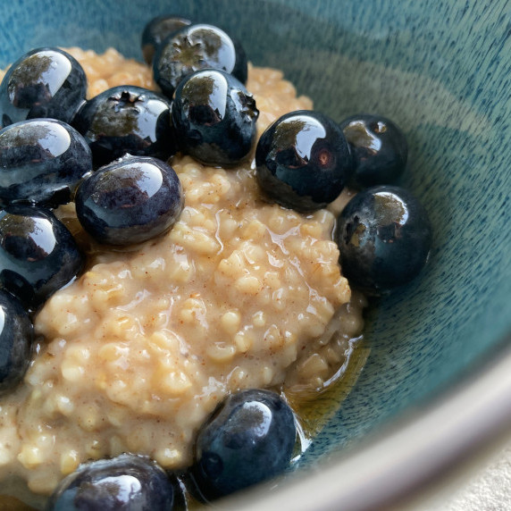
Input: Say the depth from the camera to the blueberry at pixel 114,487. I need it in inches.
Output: 5.0 inches
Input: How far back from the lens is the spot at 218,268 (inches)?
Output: 5.8 inches
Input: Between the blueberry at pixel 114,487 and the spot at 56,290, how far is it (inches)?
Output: 1.3 inches
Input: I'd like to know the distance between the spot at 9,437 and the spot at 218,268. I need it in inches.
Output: 1.5 inches
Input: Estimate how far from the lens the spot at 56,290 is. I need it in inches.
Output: 5.7 inches
